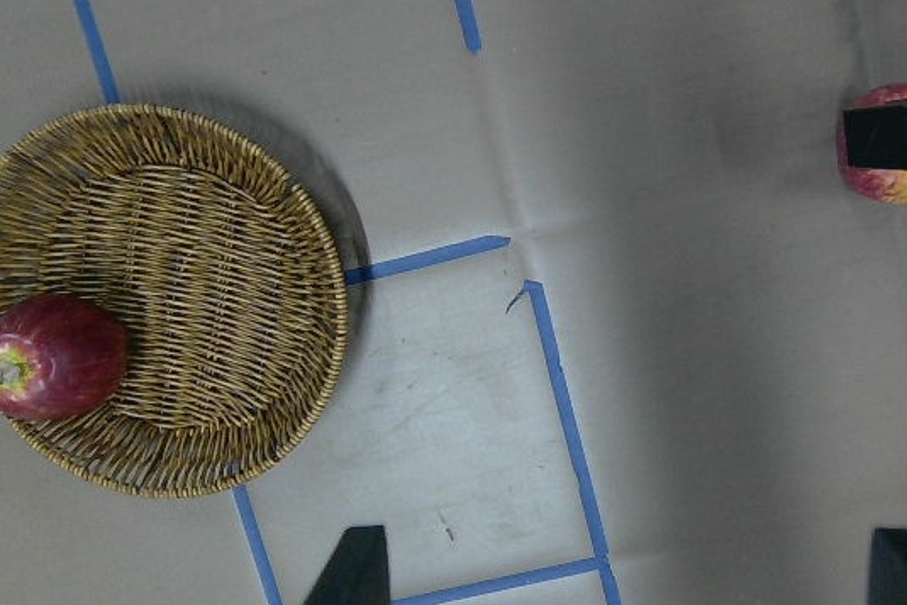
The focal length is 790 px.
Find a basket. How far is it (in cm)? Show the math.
Pixel: (148, 210)
Edge pixels: (173, 109), (173, 495)
Apparent span = 495 - 109 = 386 px
Actual span ~ 24.7 cm
Depth = focal length * actual span / apparent span = 790 * 24.7 / 386 = 50.6 cm
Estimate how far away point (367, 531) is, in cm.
14.2
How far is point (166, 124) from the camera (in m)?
0.47
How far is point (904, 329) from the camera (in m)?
0.53
